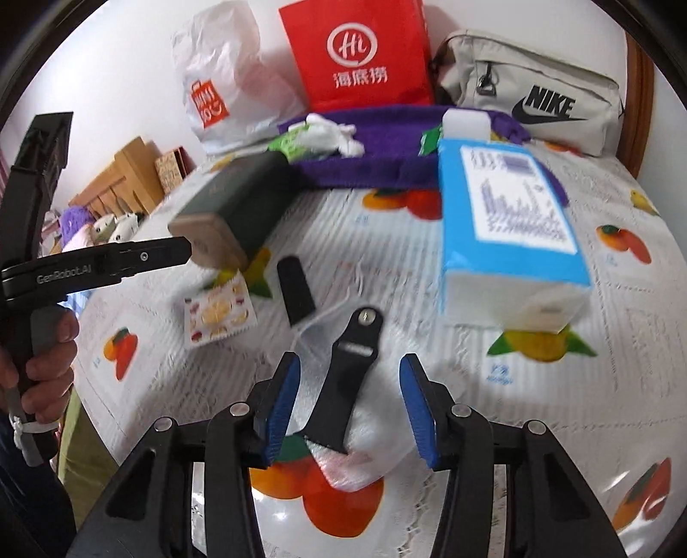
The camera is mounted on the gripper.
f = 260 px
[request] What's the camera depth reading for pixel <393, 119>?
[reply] 36.0 cm
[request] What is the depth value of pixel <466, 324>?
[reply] 15.3 cm
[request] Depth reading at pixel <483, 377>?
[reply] 13.4 cm
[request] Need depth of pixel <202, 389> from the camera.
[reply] 16.3 cm
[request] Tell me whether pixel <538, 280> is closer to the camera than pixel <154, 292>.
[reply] yes
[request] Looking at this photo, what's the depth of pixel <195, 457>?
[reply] 5.9 cm
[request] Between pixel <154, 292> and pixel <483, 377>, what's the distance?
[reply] 32.2 cm
